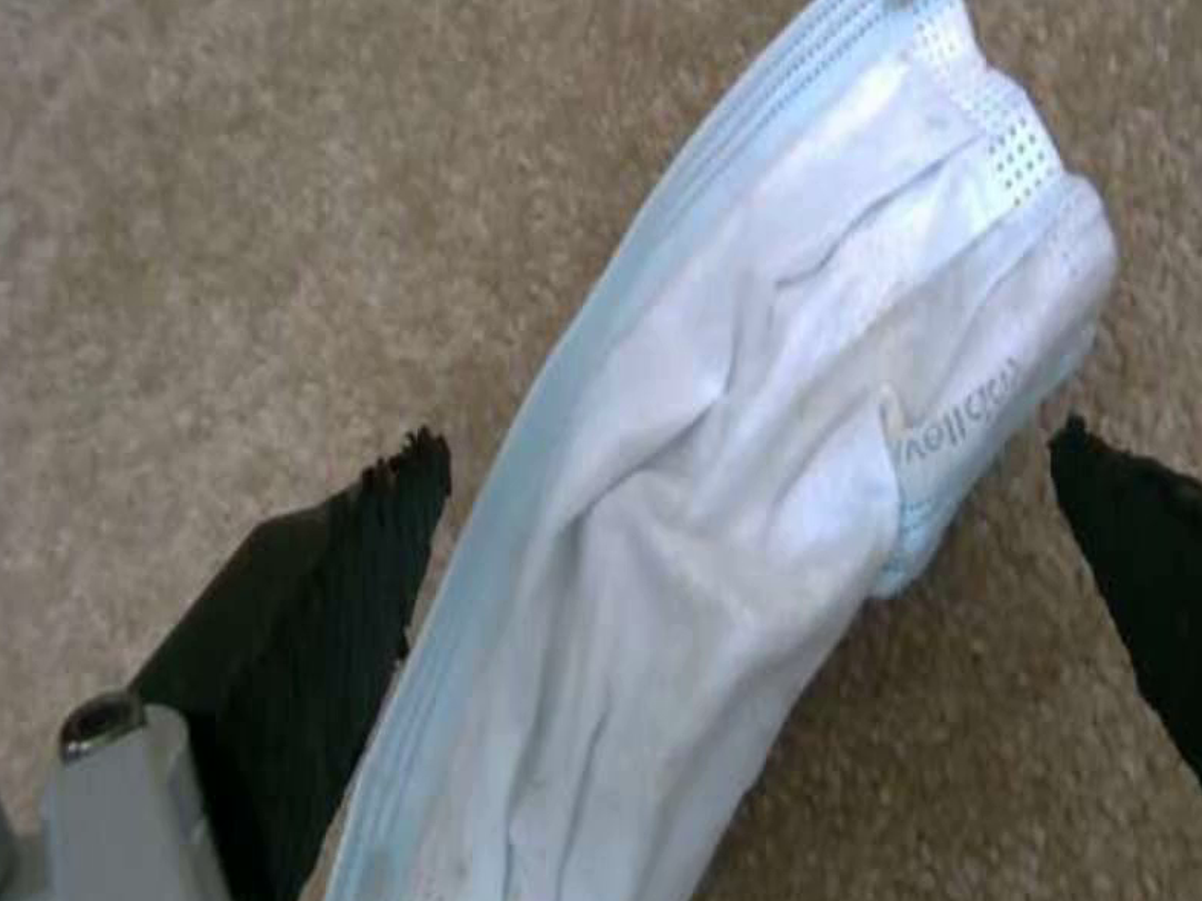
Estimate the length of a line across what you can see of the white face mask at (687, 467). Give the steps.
Actual size ≈ 6.4 cm
Edge pixels: (545, 365), (872, 599)
Apparent size = √((872 − 545)² + (599 − 365)²) = 402 px
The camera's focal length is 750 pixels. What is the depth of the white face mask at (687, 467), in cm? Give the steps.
Distance = focal length × actual size ÷ apparent size = 750 × 6.4 ÷ 402 = 11.9 cm
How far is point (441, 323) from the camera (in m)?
0.158
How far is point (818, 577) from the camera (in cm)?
11.6
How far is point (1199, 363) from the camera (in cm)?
13.9
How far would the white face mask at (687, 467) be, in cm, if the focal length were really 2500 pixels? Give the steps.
Distance = focal length × actual size ÷ apparent size = 2500 × 6.4 ÷ 402 = 39.8 cm
